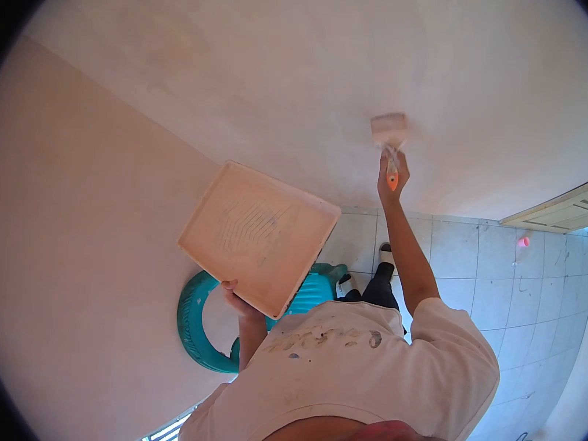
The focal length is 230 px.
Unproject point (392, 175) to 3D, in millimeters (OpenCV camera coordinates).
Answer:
(231, -108, 492)

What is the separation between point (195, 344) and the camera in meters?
0.801

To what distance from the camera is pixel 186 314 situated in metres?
0.808

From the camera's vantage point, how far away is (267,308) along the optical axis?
510mm

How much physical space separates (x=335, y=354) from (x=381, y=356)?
0.062m

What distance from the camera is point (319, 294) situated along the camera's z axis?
3.415 ft

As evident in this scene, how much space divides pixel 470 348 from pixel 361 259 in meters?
1.265

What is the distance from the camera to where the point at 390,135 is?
0.518 meters

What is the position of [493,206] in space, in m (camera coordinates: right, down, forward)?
(1.202, -0.090, 0.974)

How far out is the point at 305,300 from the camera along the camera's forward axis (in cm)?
103.7

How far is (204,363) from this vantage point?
80.3cm

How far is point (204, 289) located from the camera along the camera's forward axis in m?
0.891

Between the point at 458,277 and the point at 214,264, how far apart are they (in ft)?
4.688

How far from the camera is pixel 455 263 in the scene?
118.1 cm

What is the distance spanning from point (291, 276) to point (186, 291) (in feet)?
1.854

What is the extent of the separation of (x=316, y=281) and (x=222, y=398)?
0.853 metres

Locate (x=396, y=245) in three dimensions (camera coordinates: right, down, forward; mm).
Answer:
(243, 60, 497)
